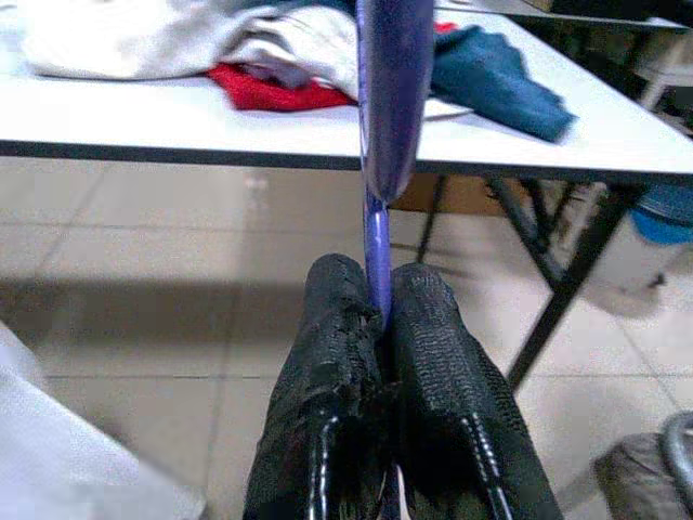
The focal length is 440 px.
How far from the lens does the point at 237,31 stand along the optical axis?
45.6cm

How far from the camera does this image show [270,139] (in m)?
0.407

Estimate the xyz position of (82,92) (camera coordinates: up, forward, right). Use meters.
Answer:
(0.170, 0.455, -0.273)

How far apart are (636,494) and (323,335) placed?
24.31 inches

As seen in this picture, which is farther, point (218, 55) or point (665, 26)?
point (665, 26)

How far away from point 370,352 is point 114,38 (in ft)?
1.859

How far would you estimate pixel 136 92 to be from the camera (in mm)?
461

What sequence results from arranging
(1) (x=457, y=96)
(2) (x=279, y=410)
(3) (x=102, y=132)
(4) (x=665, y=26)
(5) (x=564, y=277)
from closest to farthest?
(2) (x=279, y=410), (3) (x=102, y=132), (1) (x=457, y=96), (5) (x=564, y=277), (4) (x=665, y=26)

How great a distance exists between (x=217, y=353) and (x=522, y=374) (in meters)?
0.667

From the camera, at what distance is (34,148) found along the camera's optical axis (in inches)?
14.72

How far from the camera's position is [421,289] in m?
0.080

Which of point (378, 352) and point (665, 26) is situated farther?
point (665, 26)

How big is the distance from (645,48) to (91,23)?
1.106 metres

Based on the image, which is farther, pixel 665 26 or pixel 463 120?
pixel 665 26

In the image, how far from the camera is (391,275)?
8.9cm

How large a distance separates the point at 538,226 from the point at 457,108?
0.285 meters

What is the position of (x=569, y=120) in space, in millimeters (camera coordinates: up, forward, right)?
(137, 444, 223)

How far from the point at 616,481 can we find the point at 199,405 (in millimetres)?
755

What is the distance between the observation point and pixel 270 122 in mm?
432

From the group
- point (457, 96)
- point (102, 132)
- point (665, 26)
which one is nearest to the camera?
point (102, 132)

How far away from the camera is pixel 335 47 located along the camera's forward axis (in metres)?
0.437

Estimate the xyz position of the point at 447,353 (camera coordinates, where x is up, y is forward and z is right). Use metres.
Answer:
(-0.014, 0.064, 0.014)

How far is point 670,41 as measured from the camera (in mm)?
976
